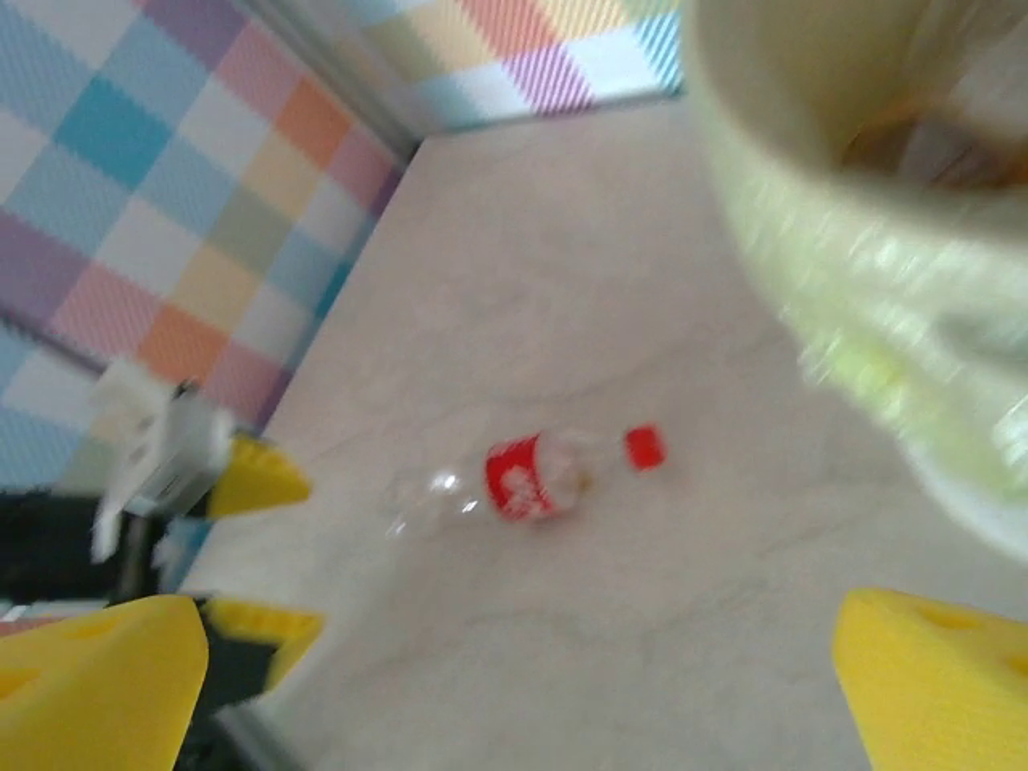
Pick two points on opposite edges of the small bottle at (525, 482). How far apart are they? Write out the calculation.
True size ≈ 6.2 cm
Edge pixels: (513, 441), (536, 521)
Size in the image = √((536 - 513)² + (521 - 441)²) = 83 px
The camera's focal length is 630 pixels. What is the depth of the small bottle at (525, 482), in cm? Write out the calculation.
Distance from the camera = focal length · true size / size in the image = 630 · 6.2 / 83 = 47.1 cm
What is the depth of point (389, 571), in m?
0.57
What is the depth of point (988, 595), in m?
0.32
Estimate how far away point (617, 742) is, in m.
0.39
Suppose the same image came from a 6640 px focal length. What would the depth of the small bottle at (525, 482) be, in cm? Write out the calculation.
Distance from the camera = focal length · true size / size in the image = 6640 · 6.2 / 83 = 496.0 cm
